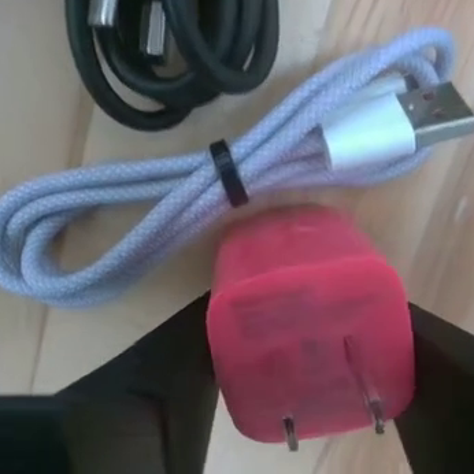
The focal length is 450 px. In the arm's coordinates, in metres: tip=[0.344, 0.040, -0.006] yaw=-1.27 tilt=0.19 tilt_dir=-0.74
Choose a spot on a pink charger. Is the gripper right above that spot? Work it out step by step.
Pink charger: at (311, 339)
Going straight down, the gripper lands at: (298, 306)
Gap right in the picture ≈ -0.007 m, after correcting for the viewing angle (in raw pixels, the point is right of the landing spot)
Gap up in the picture ≈ 0.009 m, after correcting for the viewing angle (in raw pixels, the point is below the landing spot)
Picture right, in the arm's axes = (cos(yaw), sin(yaw)) = (cos(-1.27), sin(-1.27)) = (0.296, -0.955)
Picture up, in the arm's axes = (-sin(yaw), cos(yaw)) = (0.955, 0.296)
Move = gap right × picture right + gap up × picture up = -0.007 × (0.296, -0.955) + 0.009 × (0.955, 0.296) = (0.007, 0.009) m
Goal = tip + move = (0.344, 0.040) + (0.007, 0.009) = (0.351, 0.049) m
Length of the move = √(0.007² + 0.009²) = 0.011 m
Lined up (within 0.02 m)? 0.011 < 0.02, so yes
